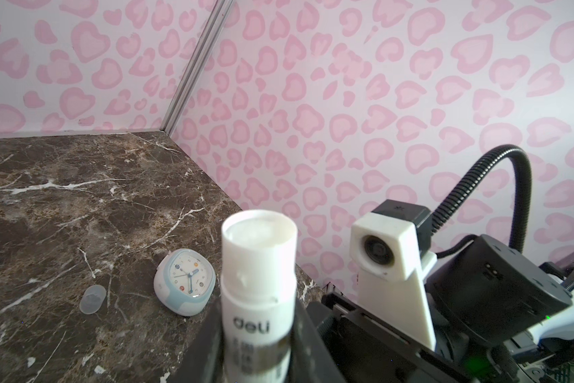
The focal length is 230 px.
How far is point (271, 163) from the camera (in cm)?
70.7
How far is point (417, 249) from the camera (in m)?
0.134
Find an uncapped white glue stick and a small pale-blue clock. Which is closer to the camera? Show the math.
Uncapped white glue stick: pixel (259, 258), depth ≈ 6.3 cm
Small pale-blue clock: pixel (185, 281), depth ≈ 38.5 cm
Comparison: 6.3 < 38.5
Answer: uncapped white glue stick
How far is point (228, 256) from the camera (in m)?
0.067
